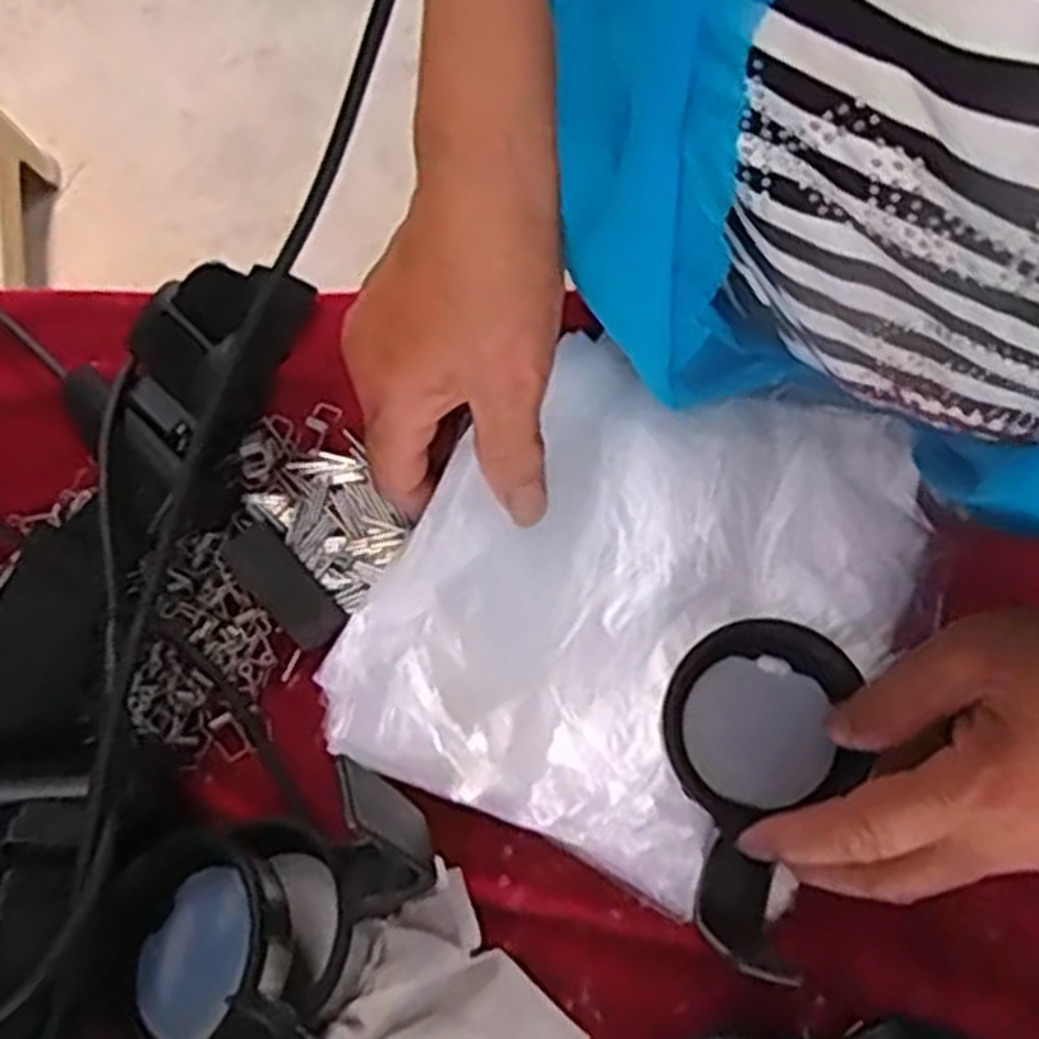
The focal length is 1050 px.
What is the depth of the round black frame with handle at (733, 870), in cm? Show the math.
Edge pixels: (744, 620), (797, 985)
Physical span: about 12.6 cm
Span in the image = sqrt((797 - 744)^2 + (985 - 620)^2) = 369 px
Depth = focal length * physical span / span in the image = 1050 * 12.6 / 369 = 35.9 cm
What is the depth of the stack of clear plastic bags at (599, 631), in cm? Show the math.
Edge pixels: (884, 418), (652, 905)
Physical span: about 19.6 cm
Span in the image = sqrt((884 - 652)^2 + (905 - 418)^2) = 539 px
Depth = focal length * physical span / span in the image = 1050 * 19.6 / 539 = 38.2 cm
